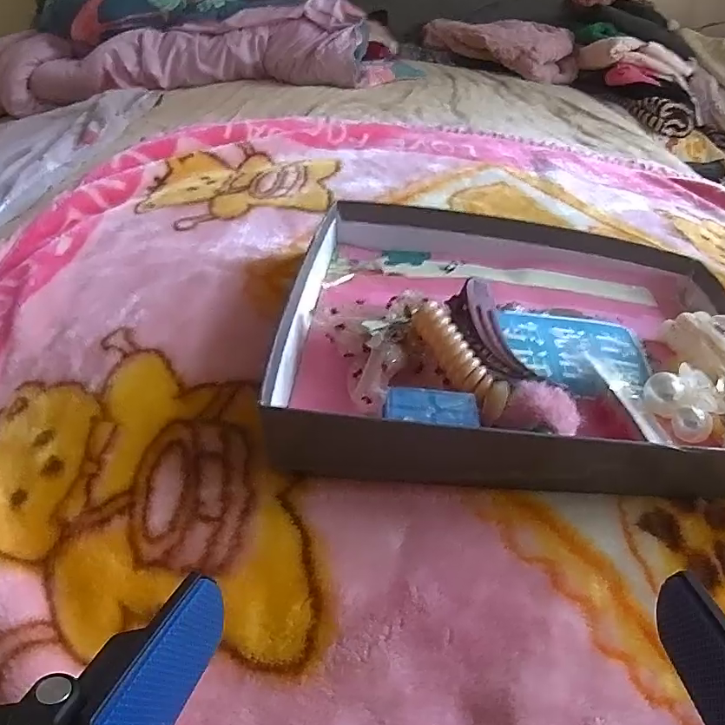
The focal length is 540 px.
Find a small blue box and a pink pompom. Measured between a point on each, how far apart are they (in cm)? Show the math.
Small blue box: pixel (405, 403), depth: about 24.1 cm
Pink pompom: pixel (541, 407), depth: about 23.9 cm
Difference across the image: about 6.1 cm
Depth difference = 24.1 - 23.9 = 0.2 cm
Distance = sqrt(difference across the image^2 + depth difference^2) = sqrt(6.1^2 + 0.2^2) = 6.1 cm
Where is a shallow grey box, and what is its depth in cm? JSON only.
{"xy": [314, 442], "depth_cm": 22.3}
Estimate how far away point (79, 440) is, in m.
0.224
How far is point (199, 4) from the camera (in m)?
0.916
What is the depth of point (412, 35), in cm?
153.3
